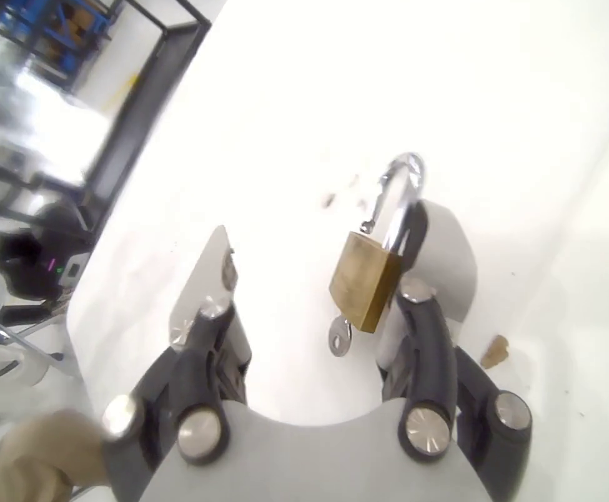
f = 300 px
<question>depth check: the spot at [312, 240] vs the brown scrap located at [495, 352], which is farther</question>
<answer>The spot at [312, 240]</answer>
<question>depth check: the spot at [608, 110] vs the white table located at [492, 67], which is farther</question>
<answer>The white table located at [492, 67]</answer>
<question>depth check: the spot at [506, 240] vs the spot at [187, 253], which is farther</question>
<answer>The spot at [187, 253]</answer>
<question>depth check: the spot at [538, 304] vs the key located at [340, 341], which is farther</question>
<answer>The key located at [340, 341]</answer>
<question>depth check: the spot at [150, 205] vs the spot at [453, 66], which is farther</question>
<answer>The spot at [150, 205]</answer>
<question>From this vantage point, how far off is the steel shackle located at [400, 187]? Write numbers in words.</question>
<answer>Sixteen centimetres</answer>
